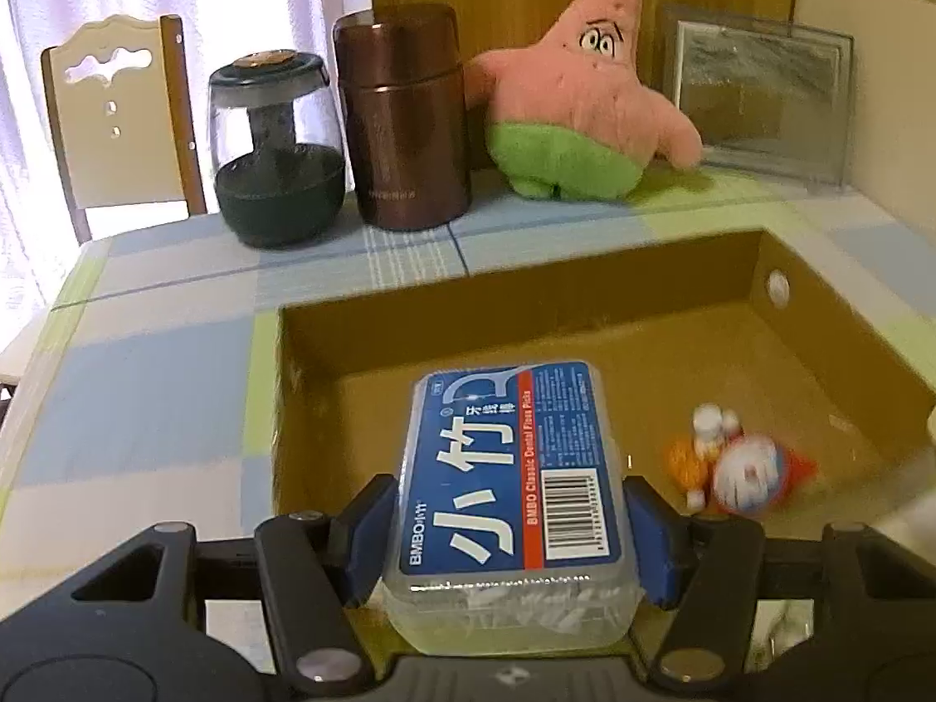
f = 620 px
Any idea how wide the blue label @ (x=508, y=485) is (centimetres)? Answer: 4.6 centimetres
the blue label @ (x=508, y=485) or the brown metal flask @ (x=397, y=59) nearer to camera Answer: the blue label
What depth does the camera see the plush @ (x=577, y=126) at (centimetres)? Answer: 52.3 centimetres
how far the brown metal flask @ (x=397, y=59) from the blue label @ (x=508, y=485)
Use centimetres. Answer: 43.6 centimetres
